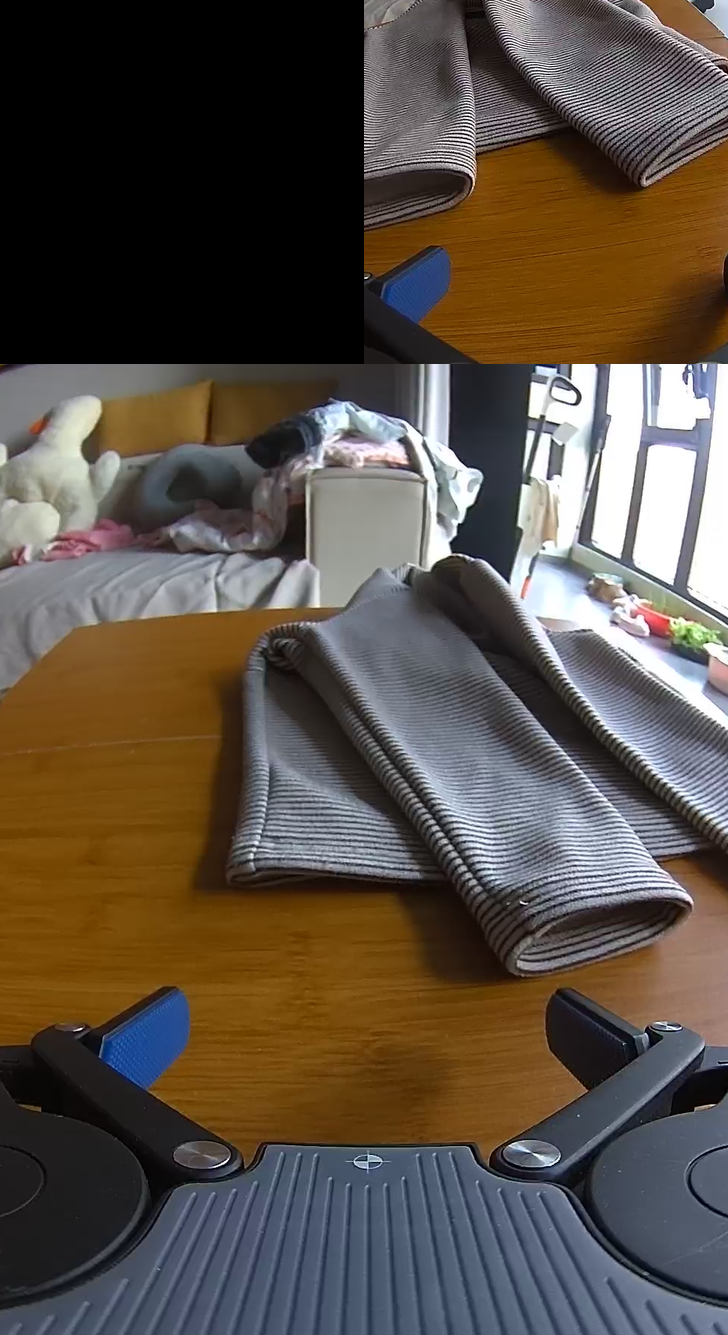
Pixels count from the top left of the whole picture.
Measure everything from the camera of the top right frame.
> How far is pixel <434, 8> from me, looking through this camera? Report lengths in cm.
Its depth is about 40.5 centimetres.
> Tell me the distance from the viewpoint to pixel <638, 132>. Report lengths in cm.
Depth: 20.6 centimetres.
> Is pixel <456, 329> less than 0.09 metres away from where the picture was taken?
No
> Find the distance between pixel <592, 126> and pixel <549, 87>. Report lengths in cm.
Somewhere around 5.5 centimetres.
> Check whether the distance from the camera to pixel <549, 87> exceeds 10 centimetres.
Yes
